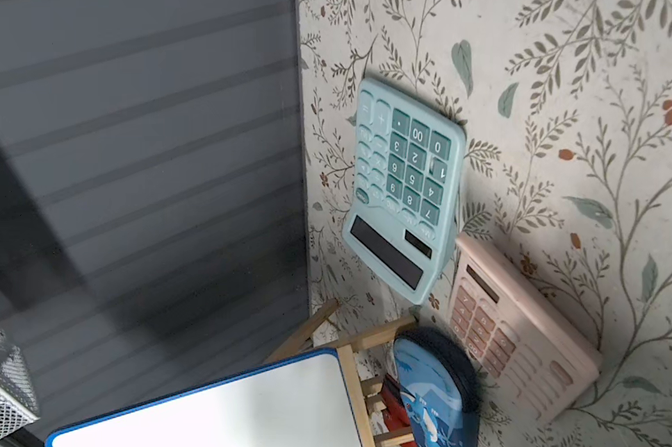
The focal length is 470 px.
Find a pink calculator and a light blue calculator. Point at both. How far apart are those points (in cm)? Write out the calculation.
Pink calculator: at (522, 341), depth: about 33.2 cm
Light blue calculator: at (411, 144), depth: about 35.8 cm
Gap across the image: about 15.8 cm
Depth gap = 35.8 - 33.2 = 2.6 cm
Straight-line distance = sqrt(gap across the image^2 + depth gap^2) = sqrt(15.8^2 + 2.6^2) = 16.0 cm
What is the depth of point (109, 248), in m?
0.518
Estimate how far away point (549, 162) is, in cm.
28.1
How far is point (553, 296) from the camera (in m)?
0.323
